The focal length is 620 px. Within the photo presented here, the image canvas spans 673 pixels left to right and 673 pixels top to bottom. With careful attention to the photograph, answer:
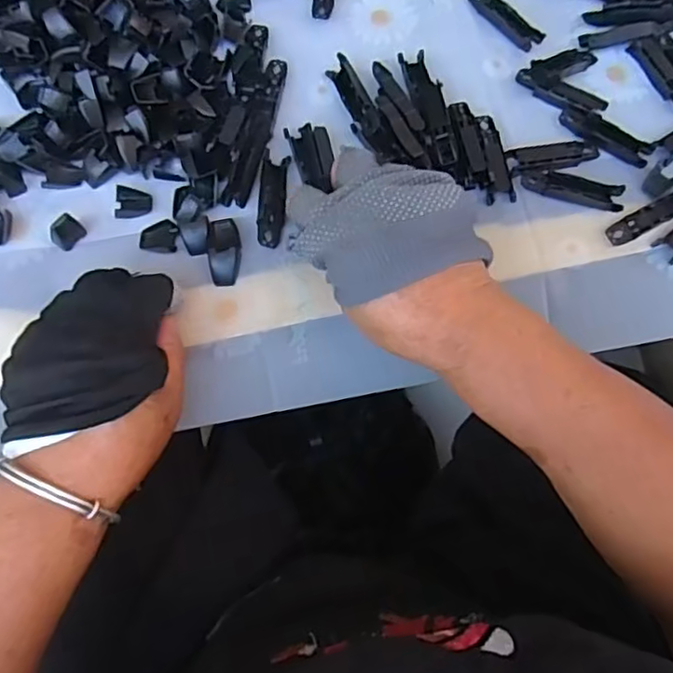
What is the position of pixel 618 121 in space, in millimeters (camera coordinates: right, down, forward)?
(193, -148, 415)

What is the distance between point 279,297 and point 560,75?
10.03 inches

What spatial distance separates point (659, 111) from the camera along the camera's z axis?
0.42m

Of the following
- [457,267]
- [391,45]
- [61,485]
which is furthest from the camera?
[391,45]

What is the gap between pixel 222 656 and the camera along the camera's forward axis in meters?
0.34

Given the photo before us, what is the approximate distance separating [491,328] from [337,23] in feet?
0.89

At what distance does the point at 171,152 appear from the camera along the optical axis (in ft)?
1.30

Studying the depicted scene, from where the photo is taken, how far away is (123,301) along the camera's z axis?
1.053 ft

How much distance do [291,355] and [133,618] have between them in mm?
187

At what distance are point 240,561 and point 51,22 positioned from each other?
1.276 feet

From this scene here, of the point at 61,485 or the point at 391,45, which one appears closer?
the point at 61,485

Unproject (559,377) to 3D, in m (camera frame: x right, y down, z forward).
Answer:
(0.108, 0.019, 0.301)

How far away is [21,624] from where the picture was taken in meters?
0.27

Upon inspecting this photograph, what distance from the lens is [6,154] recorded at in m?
0.39

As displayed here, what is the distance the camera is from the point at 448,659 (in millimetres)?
242

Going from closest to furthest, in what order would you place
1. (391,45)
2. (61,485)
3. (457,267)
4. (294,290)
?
(61,485)
(457,267)
(294,290)
(391,45)

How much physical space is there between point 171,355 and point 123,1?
0.24 metres

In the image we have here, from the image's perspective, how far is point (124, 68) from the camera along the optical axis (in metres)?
0.40

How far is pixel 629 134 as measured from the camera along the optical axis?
1.342ft

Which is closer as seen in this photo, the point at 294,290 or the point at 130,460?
the point at 130,460

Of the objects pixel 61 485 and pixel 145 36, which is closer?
pixel 61 485

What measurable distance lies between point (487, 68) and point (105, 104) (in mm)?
260

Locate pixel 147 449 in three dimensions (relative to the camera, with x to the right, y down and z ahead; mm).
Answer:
(-93, 55, 316)
